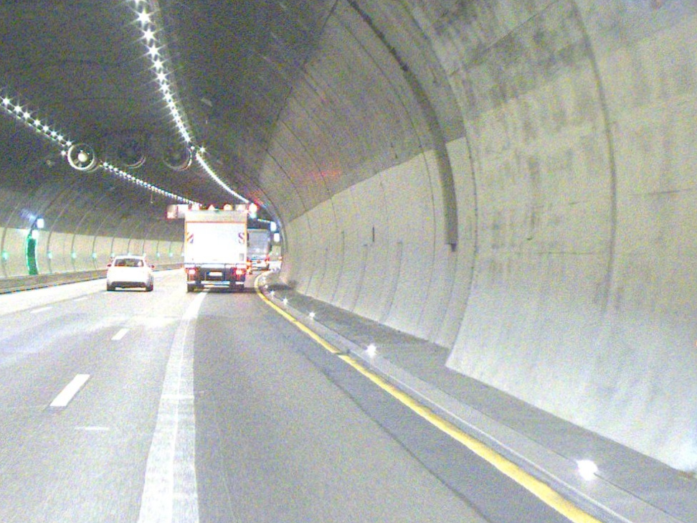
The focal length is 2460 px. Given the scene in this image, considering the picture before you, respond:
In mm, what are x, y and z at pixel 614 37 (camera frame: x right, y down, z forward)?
(2125, -1782, 19835)

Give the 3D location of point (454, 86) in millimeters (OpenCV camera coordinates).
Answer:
(1513, -2467, 35015)

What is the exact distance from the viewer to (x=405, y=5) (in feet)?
112

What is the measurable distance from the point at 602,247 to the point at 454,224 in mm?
18371

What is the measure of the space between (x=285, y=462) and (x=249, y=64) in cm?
4990

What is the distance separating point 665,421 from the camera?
1734cm

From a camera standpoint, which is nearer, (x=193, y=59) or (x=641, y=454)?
(x=641, y=454)

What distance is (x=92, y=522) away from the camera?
13557mm

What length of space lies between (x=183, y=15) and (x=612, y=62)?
41.7 meters

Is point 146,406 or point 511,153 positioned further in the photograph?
point 511,153

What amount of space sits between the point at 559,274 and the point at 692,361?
24.1 feet

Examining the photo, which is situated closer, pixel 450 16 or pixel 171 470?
pixel 171 470

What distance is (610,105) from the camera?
20.8 metres

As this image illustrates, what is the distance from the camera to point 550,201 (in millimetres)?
25337

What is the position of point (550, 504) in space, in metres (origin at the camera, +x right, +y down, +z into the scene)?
(1.21, 1.45, 14.84)

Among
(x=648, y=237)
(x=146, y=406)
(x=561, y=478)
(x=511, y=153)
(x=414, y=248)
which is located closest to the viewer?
(x=561, y=478)

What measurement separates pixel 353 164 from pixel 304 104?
10.5ft

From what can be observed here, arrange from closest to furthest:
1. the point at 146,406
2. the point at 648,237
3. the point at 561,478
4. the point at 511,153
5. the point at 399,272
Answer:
the point at 561,478 → the point at 648,237 → the point at 146,406 → the point at 511,153 → the point at 399,272

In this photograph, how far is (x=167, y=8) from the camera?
62447 millimetres

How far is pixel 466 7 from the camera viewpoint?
26.9 metres

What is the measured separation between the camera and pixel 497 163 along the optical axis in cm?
2947

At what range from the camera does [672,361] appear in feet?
58.7

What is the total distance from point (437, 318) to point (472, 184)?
14.1 ft
